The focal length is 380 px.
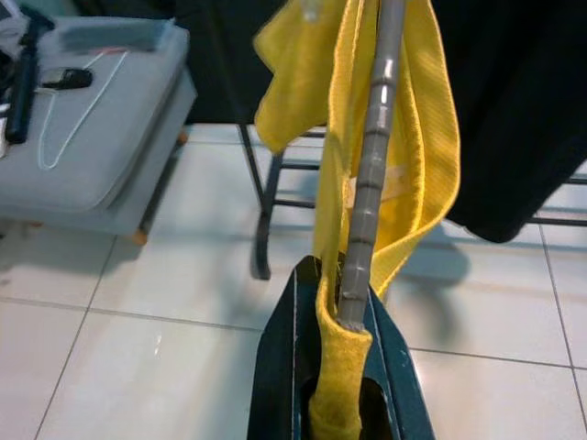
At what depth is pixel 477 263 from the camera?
895 millimetres

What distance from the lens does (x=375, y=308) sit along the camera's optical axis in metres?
0.08

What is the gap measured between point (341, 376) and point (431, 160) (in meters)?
0.10

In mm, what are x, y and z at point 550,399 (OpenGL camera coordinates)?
(506, -361, -732)

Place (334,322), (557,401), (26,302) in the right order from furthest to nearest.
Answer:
(26,302) → (557,401) → (334,322)

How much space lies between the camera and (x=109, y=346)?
894 millimetres

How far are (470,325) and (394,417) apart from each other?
0.87 meters

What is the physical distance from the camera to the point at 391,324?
0.08 meters

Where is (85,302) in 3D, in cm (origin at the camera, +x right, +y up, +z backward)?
(-54.0, -22.0, -95.6)

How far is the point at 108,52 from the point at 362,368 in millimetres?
1021

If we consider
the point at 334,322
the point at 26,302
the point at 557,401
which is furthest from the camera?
the point at 26,302

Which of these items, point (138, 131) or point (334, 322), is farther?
point (138, 131)

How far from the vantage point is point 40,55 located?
88.7 cm

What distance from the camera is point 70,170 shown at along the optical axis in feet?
2.37

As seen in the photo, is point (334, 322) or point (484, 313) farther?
point (484, 313)

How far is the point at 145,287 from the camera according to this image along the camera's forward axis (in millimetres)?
964

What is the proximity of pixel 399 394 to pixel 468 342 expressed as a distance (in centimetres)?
85.8

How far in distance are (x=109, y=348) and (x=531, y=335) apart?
96.4 cm

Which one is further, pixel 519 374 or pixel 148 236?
pixel 148 236

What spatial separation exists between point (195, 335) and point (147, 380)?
0.469 feet

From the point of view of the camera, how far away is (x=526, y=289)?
84.9 centimetres

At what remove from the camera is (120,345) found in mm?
894

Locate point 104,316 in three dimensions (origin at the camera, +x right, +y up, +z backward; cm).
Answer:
(-48.2, -25.0, -93.6)
